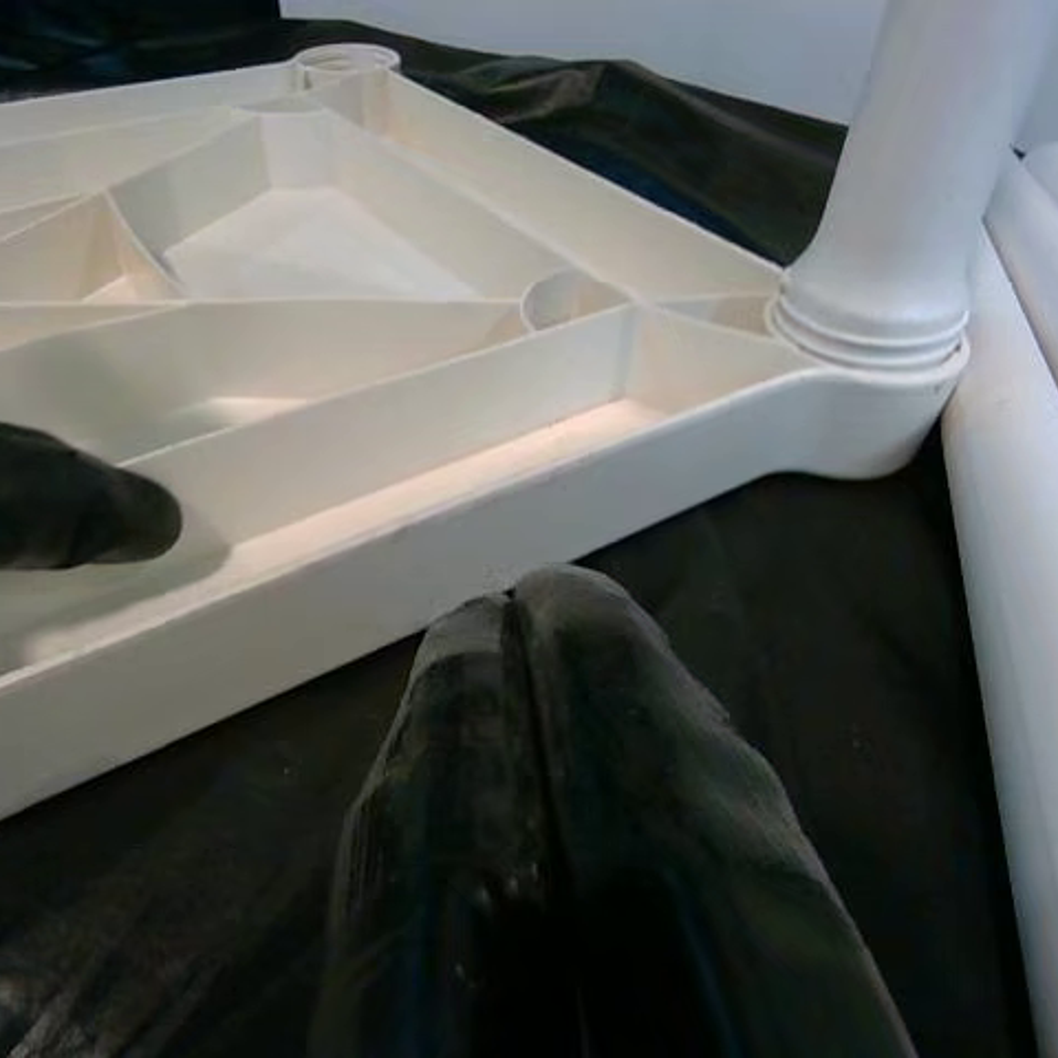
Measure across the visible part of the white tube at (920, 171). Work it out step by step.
Physical size ≈ 3.0 cm
Endpoints: (846, 146), (988, 194)
Size in pixels = √((988 − 846)² + (194 − 146)²) = 150 px
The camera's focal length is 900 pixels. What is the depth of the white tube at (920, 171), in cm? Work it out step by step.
Depth = focal length × physical size ÷ size in pixels = 900 × 3.0 ÷ 150 = 18.0 cm
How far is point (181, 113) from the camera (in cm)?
33.8
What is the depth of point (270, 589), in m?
0.153
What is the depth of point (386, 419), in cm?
19.8
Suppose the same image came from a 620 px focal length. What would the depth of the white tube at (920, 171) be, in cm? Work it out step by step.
Depth = focal length × physical size ÷ size in pixels = 620 × 3.0 ÷ 150 = 12.4 cm
